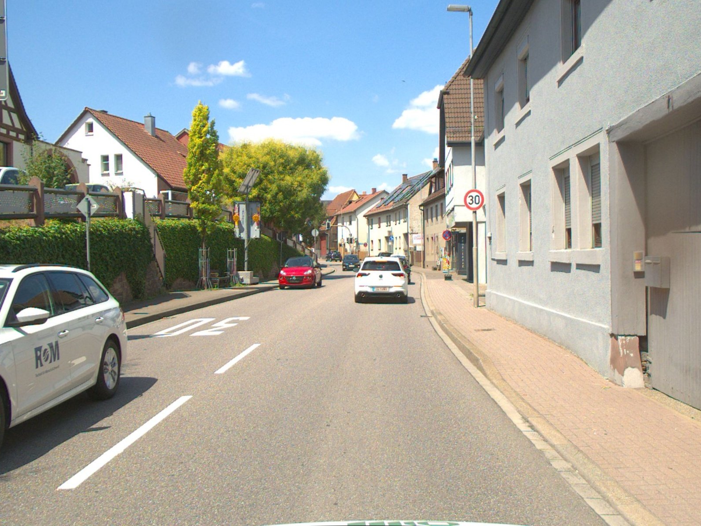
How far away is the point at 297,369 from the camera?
31.8 ft

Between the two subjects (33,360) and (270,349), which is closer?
(33,360)

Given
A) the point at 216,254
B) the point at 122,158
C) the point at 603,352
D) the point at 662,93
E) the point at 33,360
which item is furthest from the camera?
the point at 122,158

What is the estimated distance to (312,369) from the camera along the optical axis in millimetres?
9826

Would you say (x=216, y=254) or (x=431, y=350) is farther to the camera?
(x=216, y=254)

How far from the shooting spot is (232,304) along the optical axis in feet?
79.2

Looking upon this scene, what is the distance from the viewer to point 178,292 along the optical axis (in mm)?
27908

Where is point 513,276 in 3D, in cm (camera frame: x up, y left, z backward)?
(-28, -353, -1527)

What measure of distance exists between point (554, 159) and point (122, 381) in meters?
7.33

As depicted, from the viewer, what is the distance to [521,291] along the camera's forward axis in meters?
14.3

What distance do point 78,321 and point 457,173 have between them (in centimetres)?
3024

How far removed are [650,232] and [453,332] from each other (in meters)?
5.59

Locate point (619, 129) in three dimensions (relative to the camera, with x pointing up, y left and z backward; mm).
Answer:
(1500, -3177, -8285)

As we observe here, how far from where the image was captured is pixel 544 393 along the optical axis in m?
7.98

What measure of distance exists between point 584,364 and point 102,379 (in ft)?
19.8

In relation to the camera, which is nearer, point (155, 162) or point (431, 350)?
point (431, 350)

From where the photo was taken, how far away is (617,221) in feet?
27.8

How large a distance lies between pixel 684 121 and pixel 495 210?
10122mm

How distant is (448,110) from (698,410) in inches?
1225

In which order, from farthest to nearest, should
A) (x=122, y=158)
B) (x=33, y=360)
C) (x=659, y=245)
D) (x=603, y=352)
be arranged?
(x=122, y=158) > (x=603, y=352) > (x=659, y=245) > (x=33, y=360)

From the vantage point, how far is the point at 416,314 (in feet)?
60.7

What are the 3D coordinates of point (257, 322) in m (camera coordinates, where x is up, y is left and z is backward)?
(-1.34, 2.19, -16.68)

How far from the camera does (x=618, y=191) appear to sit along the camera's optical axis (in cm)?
845
